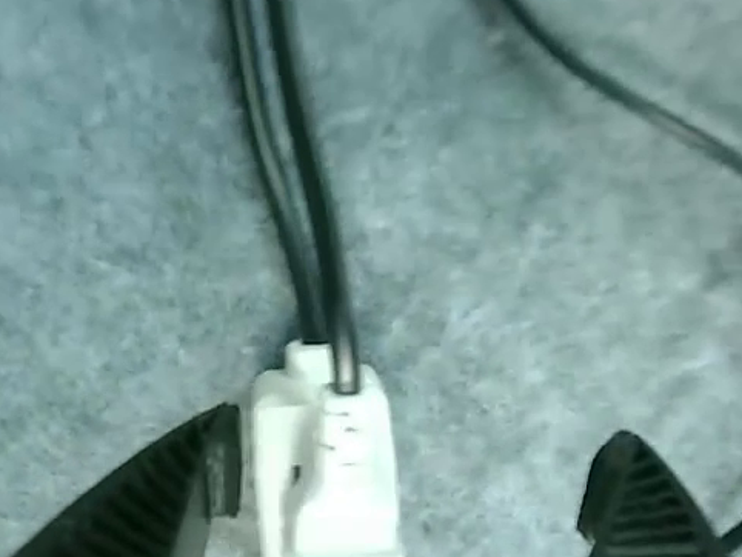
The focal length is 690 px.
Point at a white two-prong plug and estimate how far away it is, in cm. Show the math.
Pixel: (320, 443)
Opposite edges: (255, 479), (395, 466)
Size in pixels = sqrt((395 - 255)^2 + (479 - 466)^2) = 141 px
True size: about 2.9 cm
Distance = focal length * true size / size in pixels = 690 * 2.9 / 141 = 14.2 cm
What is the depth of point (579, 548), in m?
0.17
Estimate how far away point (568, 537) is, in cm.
16.7
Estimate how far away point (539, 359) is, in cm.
15.3
